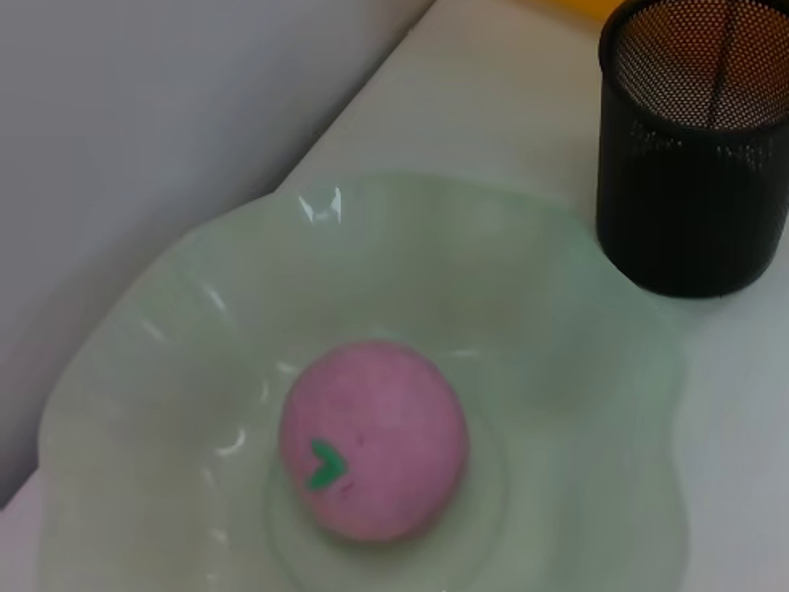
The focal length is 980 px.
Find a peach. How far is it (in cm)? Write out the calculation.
Position in the image: (373, 441)
Edge pixels: (318, 360), (430, 520)
Apparent size = √((430 − 318)² + (520 − 360)²) = 195 px
Actual size ≈ 6.7 cm
Distance from the camera = focal length × actual size / apparent size = 980 × 6.7 / 195 = 33.7 cm
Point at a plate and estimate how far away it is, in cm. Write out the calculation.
Position in the image: (145, 359)
Edge pixels: (58, 386), (683, 386)
Apparent size = 683 − 58 = 625 px
Actual size ≈ 21.3 cm
Distance from the camera = focal length × actual size / apparent size = 980 × 21.3 / 625 = 33.4 cm
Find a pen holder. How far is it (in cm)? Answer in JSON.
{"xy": [712, 134], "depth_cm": 32.9}
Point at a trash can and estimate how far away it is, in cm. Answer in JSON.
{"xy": [699, 198], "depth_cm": 36.0}
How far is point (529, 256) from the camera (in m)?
0.38
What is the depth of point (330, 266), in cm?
39.1
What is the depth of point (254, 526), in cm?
36.2
